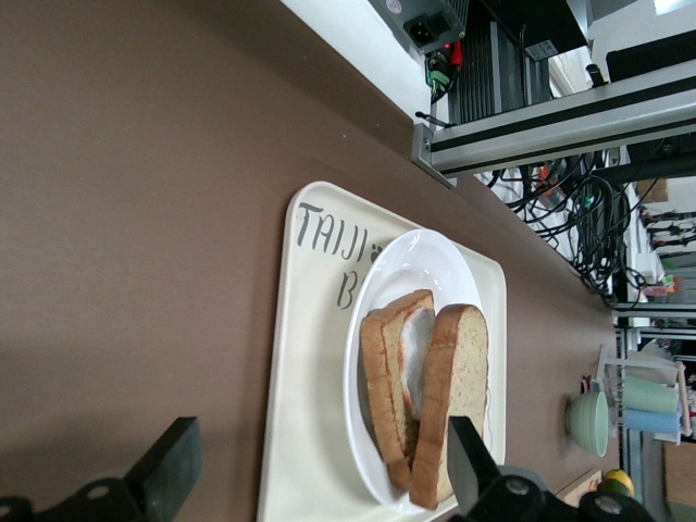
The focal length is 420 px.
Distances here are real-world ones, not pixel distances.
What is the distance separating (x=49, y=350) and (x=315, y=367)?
0.514 ft

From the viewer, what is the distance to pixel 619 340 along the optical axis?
1345 mm

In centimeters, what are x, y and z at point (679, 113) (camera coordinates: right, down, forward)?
(23.1, -10.7, 29.4)

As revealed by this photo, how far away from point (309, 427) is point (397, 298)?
137 millimetres

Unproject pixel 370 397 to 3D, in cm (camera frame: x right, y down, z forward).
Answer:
(1.3, 9.4, 30.1)

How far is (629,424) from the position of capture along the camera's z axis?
3.451ft

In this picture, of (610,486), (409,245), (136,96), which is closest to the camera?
(136,96)

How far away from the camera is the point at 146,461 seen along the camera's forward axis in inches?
4.65

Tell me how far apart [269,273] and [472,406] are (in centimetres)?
19.2

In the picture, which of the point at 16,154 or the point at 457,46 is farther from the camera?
the point at 457,46

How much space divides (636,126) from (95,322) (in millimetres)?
379

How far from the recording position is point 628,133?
0.325 meters

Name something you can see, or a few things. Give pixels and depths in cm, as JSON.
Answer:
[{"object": "plate", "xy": [420, 262], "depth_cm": 38.8}, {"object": "top slice", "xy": [462, 402], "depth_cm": 31.4}]

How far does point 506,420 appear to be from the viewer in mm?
570

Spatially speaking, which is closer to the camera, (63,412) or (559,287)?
(63,412)

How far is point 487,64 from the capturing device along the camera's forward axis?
0.477m

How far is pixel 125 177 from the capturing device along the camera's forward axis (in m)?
0.201

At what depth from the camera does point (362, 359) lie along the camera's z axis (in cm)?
32.4
